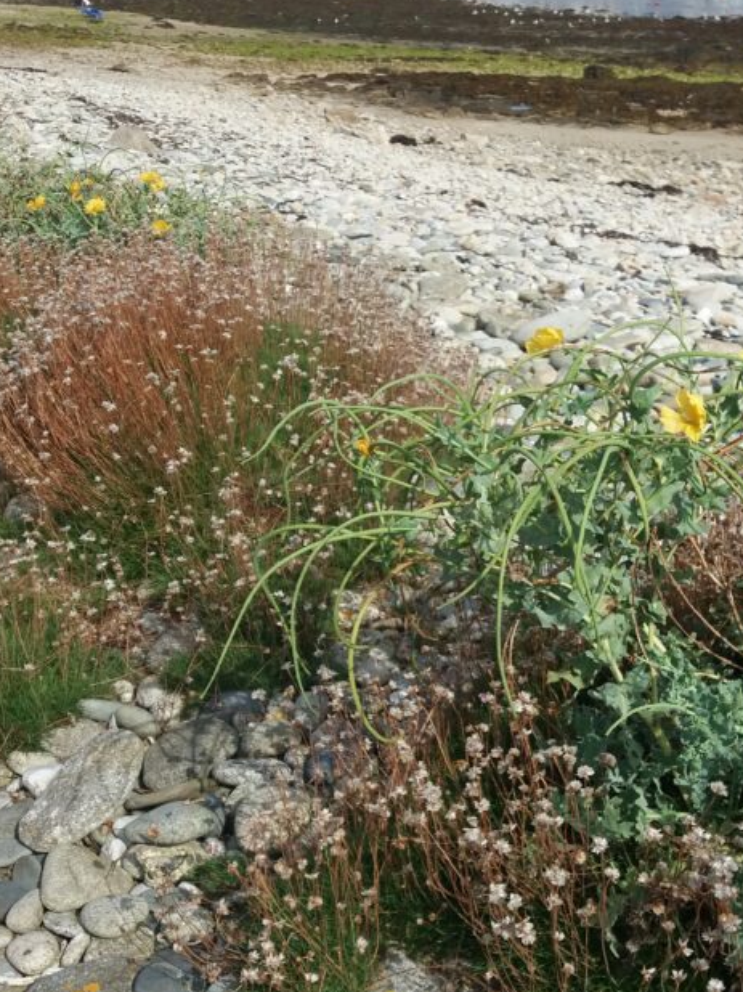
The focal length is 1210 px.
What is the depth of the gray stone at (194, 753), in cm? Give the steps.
Opposite edges: (142, 769), (236, 735)
Actual span ≈ 28.1 cm
Span in the image = √((236 - 142)² + (769 - 735)²) = 100 px
Depth = focal length × actual span / span in the image = 1210 × 28.1 / 100 = 340.0 cm
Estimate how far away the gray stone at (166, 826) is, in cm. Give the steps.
Opposite edges: (121, 835), (220, 815)
Actual span ≈ 26.1 cm
Span in the image = √((220 - 121)² + (835 - 815)²) = 101 px
Depth = focal length × actual span / span in the image = 1210 × 26.1 / 101 = 312.7 cm
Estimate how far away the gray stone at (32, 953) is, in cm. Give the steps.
Opposite edges: (4, 954), (60, 954)
Actual span ≈ 13.0 cm
Span in the image = 60 - 4 = 56 px
Depth = focal length × actual span / span in the image = 1210 × 13.0 / 56 = 280.9 cm
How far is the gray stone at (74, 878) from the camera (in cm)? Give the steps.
Opposite edges: (39, 881), (108, 881)
Actual span ≈ 17.1 cm
Span in the image = 108 - 39 = 69 px
Depth = focal length × actual span / span in the image = 1210 × 17.1 / 69 = 299.9 cm
